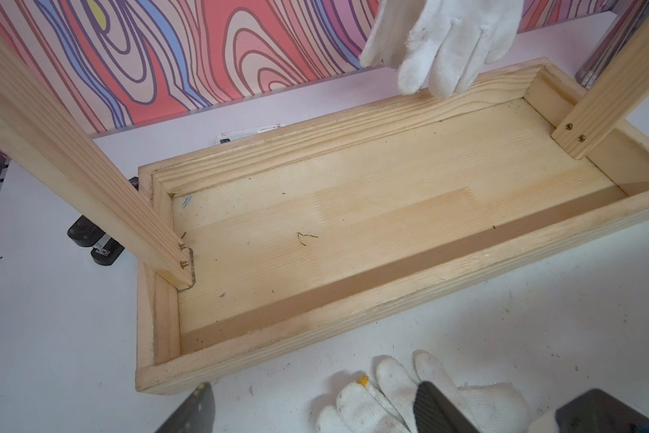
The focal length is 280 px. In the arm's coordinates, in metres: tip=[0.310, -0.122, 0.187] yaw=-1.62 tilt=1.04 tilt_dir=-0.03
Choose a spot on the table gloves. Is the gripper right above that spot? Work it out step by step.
Table gloves: at (371, 427)
Spot straight below the gripper: (320, 419)
Gap right in the image ≈ 0.043 m
Gap up in the image ≈ -0.006 m
Image right, in the arm's axes = (cos(yaw), sin(yaw)) = (cos(-1.62), sin(-1.62)) = (-0.049, -0.999)
Image up, in the arm's axes = (-sin(yaw), cos(yaw)) = (0.999, -0.049)
Move = gap right × image right + gap up × image up = 0.043 × (-0.049, -0.999) + (-0.006) × (0.999, -0.049) = (-0.008, -0.043) m
Target = tip + move = (0.310, -0.122) + (-0.008, -0.043) = (0.302, -0.165) m
Length of the move = √((-0.008)² + (-0.043)²) = 0.044 m
Lined up (within 0.02 m)? 0.044 ≥ 0.02, so no
